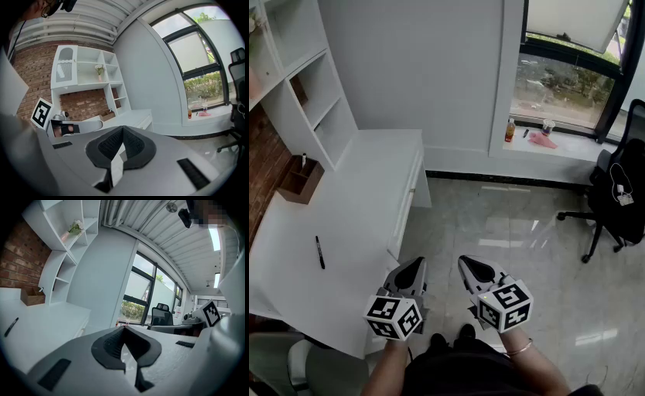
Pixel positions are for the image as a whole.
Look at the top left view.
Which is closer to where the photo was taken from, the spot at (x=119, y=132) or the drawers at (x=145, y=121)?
The spot at (x=119, y=132).
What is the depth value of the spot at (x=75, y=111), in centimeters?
About 70.6 cm.
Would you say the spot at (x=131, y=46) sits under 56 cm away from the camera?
No.
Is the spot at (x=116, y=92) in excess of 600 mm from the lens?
Yes.
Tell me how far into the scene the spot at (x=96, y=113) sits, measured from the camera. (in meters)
About 0.904 m.
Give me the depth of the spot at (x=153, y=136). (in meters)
About 0.063 m.
